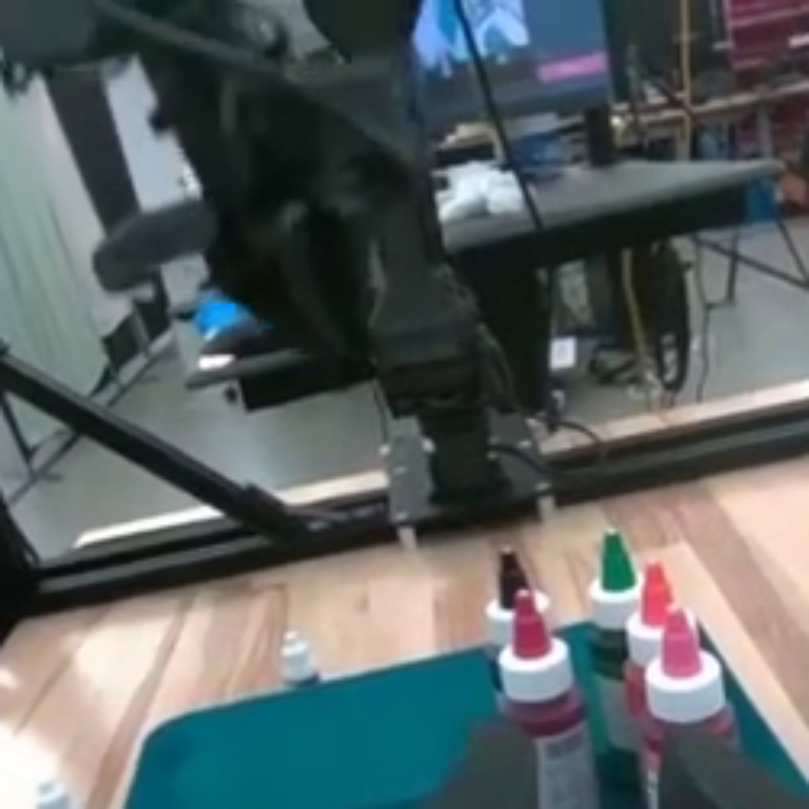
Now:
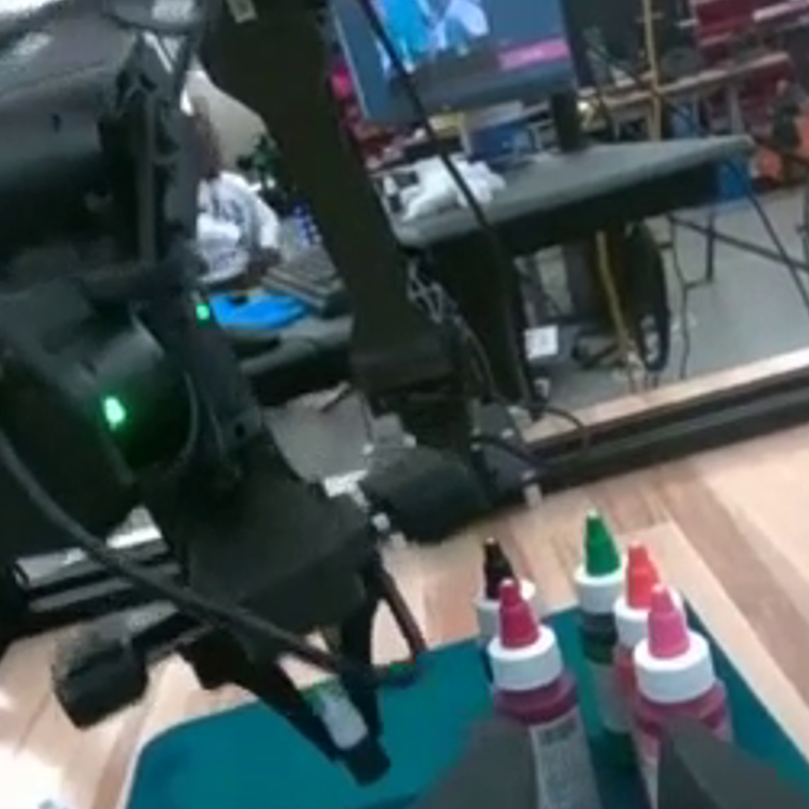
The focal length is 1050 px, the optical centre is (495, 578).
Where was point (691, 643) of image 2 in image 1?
[703, 663]
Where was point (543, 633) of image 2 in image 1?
[555, 645]
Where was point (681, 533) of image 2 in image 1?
[694, 554]
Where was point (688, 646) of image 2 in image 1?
[700, 667]
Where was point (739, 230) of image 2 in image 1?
[763, 254]
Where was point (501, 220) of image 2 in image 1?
[530, 230]
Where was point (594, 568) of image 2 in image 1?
[610, 584]
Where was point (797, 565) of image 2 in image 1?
[808, 592]
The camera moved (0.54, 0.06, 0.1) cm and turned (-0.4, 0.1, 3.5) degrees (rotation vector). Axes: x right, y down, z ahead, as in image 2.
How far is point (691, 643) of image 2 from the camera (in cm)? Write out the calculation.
In image 1: (703, 663)
Lens distortion: small
Without the rotation = (703, 663) rotated by (0.4, -0.1, -3.5) degrees = (706, 643)
Shift in x = 706 - 691 = 15 px
Pixels from centre = 706 - 495 = 211 px
Depth = (focal length × move right - pixels from centre × move ahead) / shift = (1050 × 0.54 - 211 × 0.1) / 15 = (567 - 21.1) / 15 = 545.9 / 15 = 36.4 cm
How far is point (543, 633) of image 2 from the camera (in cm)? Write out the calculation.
In image 1: (555, 645)
Lens distortion: small
Without the rotation = (555, 645) rotated by (0.4, -0.1, -3.5) degrees = (557, 634)
Shift in x = 557 - 543 = 14 px
Pixels from centre = 557 - 495 = 62 px
Depth = (focal length × move right - pixels from centre × move ahead) / shift = (1050 × 0.54 - 62 × 0.1) / 14 = (567 - 6.2) / 14 = 560.8 / 14 = 40.1 cm
